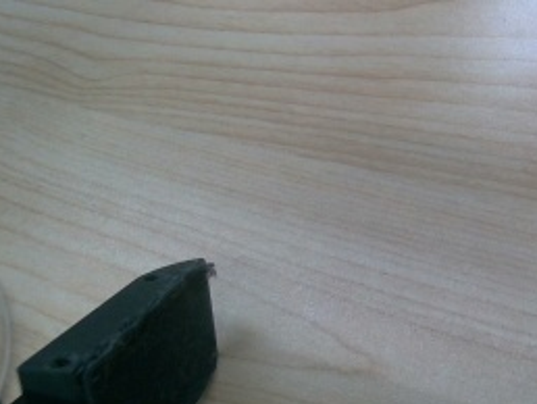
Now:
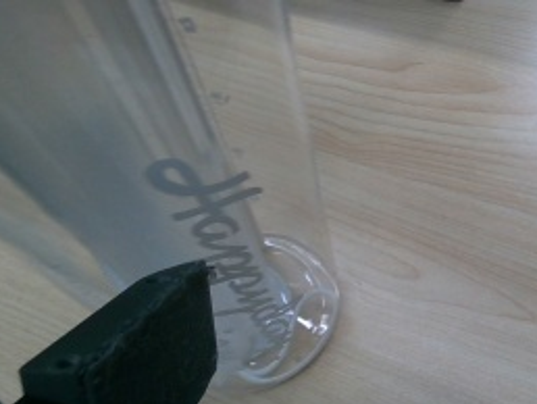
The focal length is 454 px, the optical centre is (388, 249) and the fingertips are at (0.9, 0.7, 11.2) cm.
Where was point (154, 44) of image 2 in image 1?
out of view
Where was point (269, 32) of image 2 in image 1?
out of view
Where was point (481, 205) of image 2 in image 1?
[298, 162]
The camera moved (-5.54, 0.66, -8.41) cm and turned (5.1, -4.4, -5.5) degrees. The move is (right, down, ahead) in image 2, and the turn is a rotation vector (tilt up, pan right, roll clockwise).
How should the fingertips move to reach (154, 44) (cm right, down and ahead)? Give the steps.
Same point in image 1: out of view, so can't triangulate
Depth by eye: about 10.0 cm
Right of the camera = (x - centre x) * depth / focal length = (154 - 388) * 10.0 / 454 = -5.2 cm
Down from the camera = (y - centre y) * depth / focal length = (44 - 249) * 10.0 / 454 = -4.5 cm
Offset = (right, down, depth) - fingertips = (-5.2, -4.5, 10.0) - (0.9, 0.7, 11.2) = (-6.1, -5.2, -1.2) cm
Would the fingertips close on that exact spot? no
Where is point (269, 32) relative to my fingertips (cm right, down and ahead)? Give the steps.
Same point in image 1: out of view, so can't triangulate
Depth by eye: about 28.5 cm
Right of the camera = (x - centre x) * depth / focal length = (269 - 388) * 28.5 / 454 = -7.5 cm
Down from the camera = (y - centre y) * depth / focal length = (32 - 249) * 28.5 / 454 = -13.6 cm
Offset = (right, down, depth) - fingertips = (-7.5, -13.6, 28.5) - (0.9, 0.7, 11.2) = (-8.4, -14.3, 17.3) cm
Would the fingertips close on that exact spot? no
